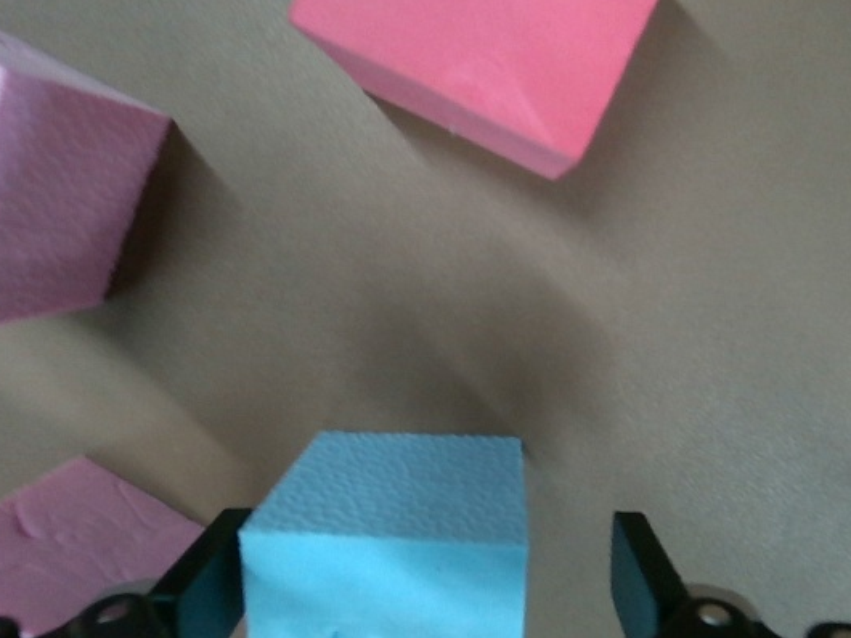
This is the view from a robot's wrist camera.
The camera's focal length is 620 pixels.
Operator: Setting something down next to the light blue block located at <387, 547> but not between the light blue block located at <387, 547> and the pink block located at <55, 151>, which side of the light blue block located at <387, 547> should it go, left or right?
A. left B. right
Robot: B
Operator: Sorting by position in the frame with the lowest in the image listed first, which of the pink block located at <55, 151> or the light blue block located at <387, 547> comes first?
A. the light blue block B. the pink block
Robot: A
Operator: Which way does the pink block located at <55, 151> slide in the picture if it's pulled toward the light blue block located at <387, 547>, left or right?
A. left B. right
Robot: B
